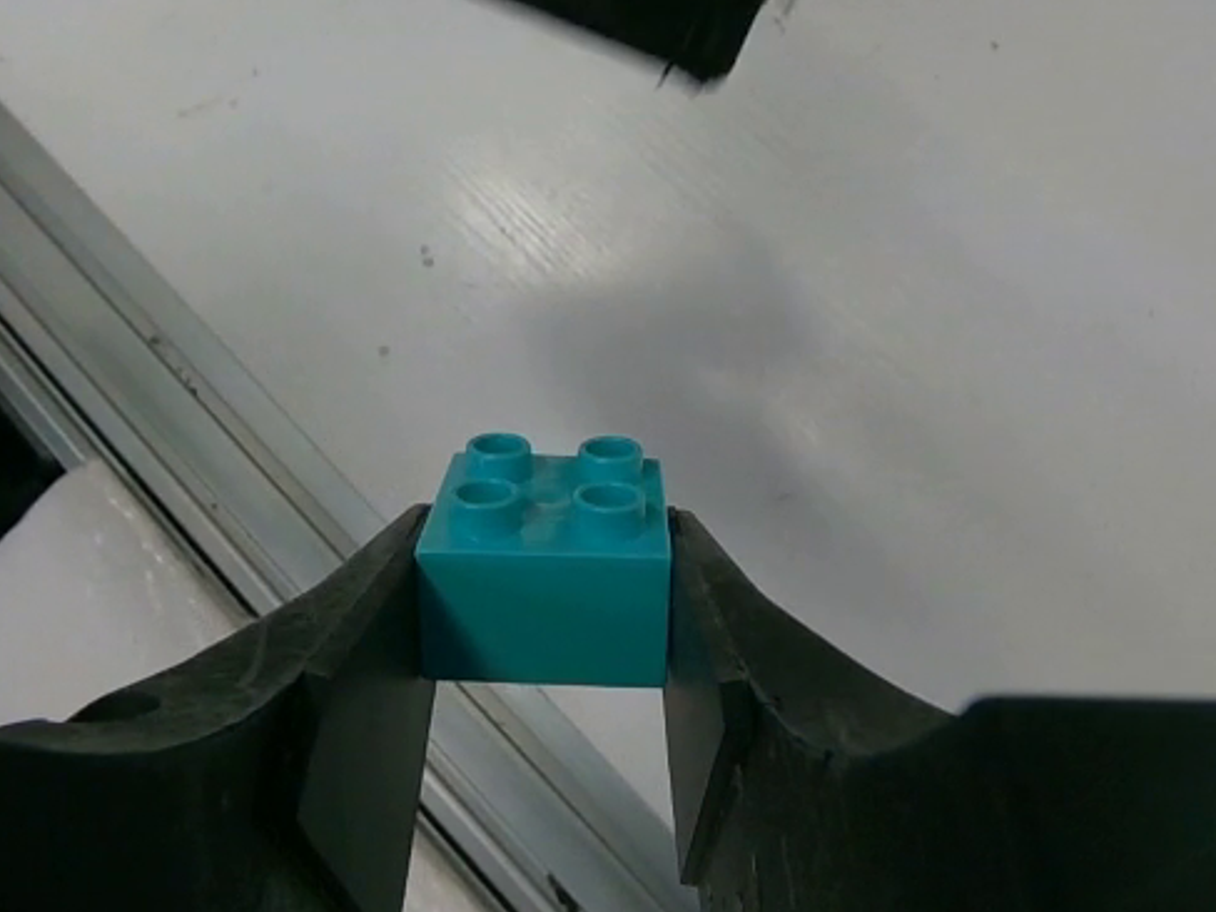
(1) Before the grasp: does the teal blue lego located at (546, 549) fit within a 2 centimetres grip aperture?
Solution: nope
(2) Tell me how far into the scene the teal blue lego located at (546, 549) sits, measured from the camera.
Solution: About 12 centimetres from the camera.
